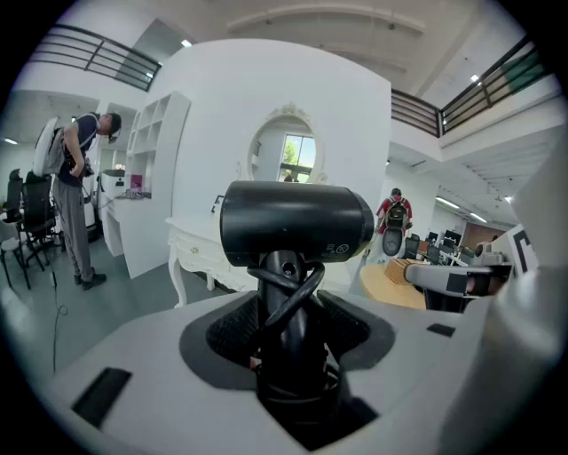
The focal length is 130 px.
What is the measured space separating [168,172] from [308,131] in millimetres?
1421

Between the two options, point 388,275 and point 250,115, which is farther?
point 250,115

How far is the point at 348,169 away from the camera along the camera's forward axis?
74.5 cm

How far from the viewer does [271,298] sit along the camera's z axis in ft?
0.311

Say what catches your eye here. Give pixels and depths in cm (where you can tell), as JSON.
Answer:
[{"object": "cord", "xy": [293, 294]}, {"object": "barrel", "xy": [297, 222], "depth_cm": 10.4}]

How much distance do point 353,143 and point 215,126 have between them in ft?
3.723

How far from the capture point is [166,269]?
1.168m

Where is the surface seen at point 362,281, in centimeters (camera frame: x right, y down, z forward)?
(33.8, 24.4, 52.3)

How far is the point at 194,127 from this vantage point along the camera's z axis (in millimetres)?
1002

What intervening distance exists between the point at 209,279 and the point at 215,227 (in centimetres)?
76.8

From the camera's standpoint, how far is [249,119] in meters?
0.855

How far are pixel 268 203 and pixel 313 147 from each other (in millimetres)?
852

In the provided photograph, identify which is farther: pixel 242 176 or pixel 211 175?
pixel 211 175

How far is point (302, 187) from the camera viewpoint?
11.5 centimetres

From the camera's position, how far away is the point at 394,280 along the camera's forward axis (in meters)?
0.527

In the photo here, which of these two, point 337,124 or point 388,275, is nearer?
point 388,275

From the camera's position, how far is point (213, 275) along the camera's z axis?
1.982 ft

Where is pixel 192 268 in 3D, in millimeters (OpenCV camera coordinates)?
(-510, 231, 622)
